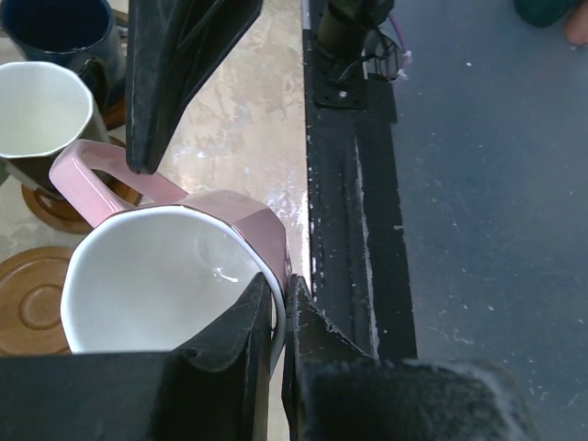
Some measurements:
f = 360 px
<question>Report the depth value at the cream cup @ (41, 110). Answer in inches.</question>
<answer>10.9</answer>
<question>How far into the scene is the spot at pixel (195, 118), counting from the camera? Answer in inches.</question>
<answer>16.4</answer>
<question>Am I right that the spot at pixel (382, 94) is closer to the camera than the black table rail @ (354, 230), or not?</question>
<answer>no</answer>
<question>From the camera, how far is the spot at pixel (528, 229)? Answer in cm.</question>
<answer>45.8</answer>
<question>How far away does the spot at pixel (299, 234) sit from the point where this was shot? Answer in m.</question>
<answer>0.397</answer>
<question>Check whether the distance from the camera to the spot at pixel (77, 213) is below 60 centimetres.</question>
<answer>yes</answer>
